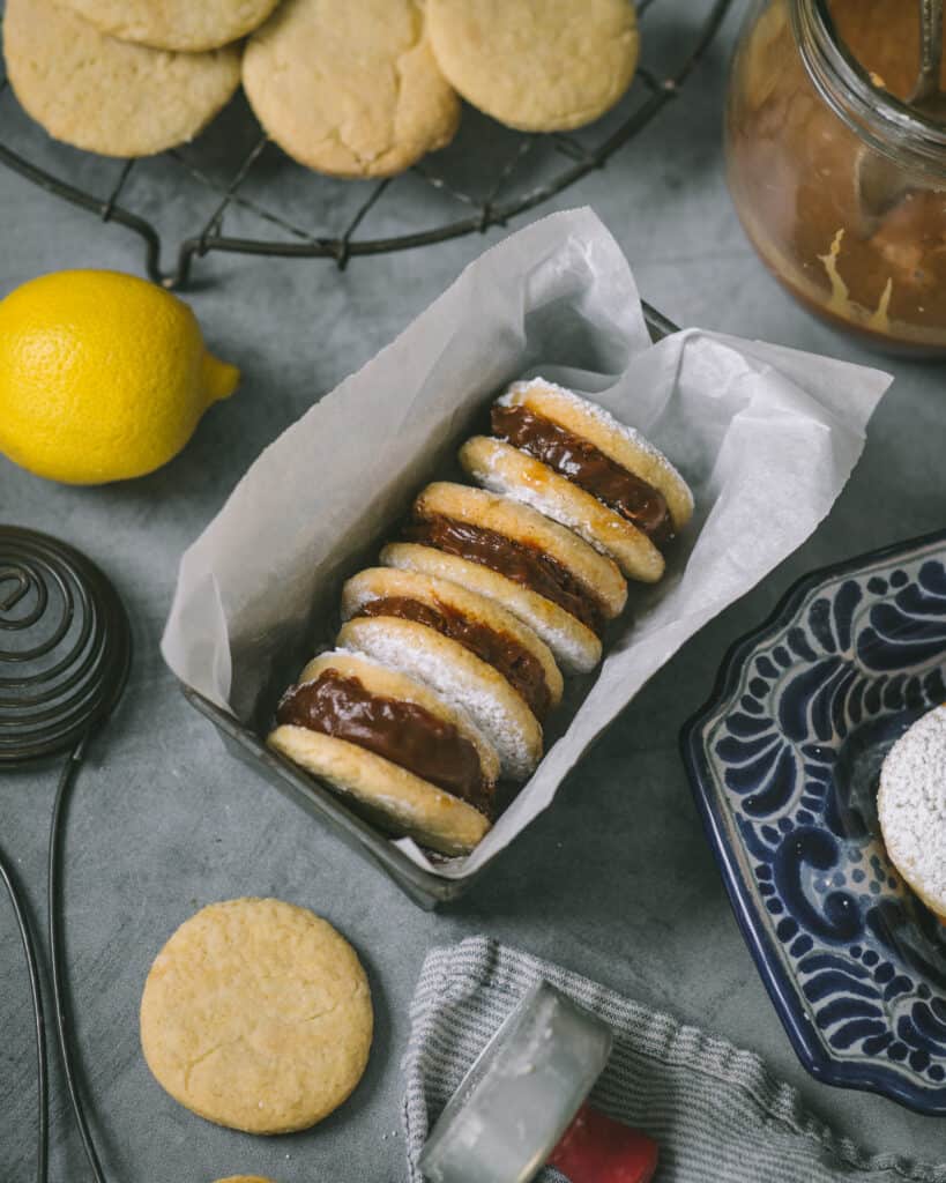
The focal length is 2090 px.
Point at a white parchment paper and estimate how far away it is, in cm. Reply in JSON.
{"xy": [429, 410], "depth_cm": 58.9}
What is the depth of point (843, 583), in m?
0.59
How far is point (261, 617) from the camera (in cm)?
57.8
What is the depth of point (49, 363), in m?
0.58
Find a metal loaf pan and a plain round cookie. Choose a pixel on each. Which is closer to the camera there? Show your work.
Metal loaf pan: at (330, 801), depth: about 53.7 cm
Plain round cookie: at (257, 1016), depth: about 59.1 cm
Compare the depths: 53.7 < 59.1
Closer to the camera: metal loaf pan
